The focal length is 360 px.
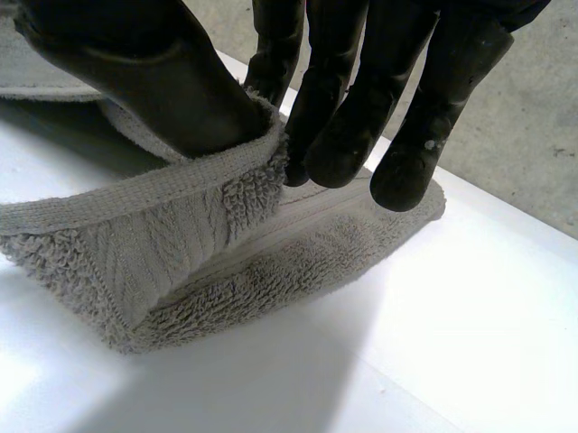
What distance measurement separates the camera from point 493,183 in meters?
0.603

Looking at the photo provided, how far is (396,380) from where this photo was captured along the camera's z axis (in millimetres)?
176

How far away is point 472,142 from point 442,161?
5.7 cm

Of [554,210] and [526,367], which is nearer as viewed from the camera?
[526,367]

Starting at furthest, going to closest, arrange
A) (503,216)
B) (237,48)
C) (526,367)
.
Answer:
(237,48) > (503,216) > (526,367)

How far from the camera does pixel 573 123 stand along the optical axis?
0.531 meters

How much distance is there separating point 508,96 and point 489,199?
6.56 inches

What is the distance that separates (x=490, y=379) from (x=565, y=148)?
20.02 inches

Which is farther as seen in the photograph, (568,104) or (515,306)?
(568,104)

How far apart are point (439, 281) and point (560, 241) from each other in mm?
371

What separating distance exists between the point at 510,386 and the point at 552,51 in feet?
1.756

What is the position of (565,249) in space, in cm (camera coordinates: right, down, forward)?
(37.4, 4.8, 47.0)

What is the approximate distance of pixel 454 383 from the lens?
186 mm

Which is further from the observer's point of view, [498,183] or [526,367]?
[498,183]

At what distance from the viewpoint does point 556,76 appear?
0.524 m

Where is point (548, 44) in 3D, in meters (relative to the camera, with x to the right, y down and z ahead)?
(0.386, -0.249, 0.518)

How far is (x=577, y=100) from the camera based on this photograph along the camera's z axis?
20.52 inches

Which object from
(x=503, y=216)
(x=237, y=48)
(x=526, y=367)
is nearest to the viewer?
(x=526, y=367)

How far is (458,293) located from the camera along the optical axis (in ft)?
0.830

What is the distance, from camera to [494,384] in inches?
7.66

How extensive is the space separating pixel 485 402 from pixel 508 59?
55.1 centimetres

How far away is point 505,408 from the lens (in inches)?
7.21

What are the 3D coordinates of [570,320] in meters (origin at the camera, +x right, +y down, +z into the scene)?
(0.229, 0.086, 0.284)
